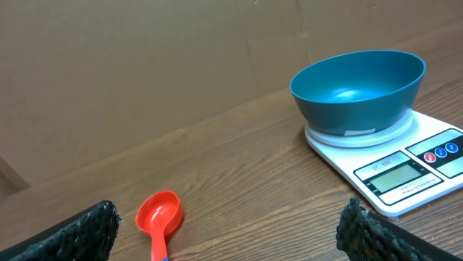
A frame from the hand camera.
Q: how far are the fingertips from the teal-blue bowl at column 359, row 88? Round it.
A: Distance from the claw tips to the teal-blue bowl at column 359, row 88 is estimated at 38 cm.
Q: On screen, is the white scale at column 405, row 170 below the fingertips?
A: No.
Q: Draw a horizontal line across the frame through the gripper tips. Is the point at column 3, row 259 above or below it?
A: In the frame, the point at column 3, row 259 is below the gripper tips.
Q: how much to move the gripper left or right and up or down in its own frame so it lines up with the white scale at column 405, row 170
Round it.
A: To line the gripper up with the white scale at column 405, row 170 in its own frame, it should move 20 cm right and 8 cm down.
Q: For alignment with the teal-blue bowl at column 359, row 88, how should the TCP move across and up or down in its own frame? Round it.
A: The in-plane displacement from the gripper axis to the teal-blue bowl at column 359, row 88 amounts to 21 cm right and 4 cm down.
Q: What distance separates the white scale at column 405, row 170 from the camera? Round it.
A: The white scale at column 405, row 170 has a depth from the camera of 26 cm.
